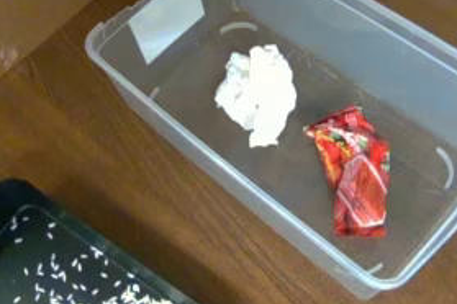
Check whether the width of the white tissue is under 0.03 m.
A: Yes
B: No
B: No
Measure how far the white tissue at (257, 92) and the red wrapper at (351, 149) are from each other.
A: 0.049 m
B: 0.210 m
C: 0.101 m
C: 0.101 m
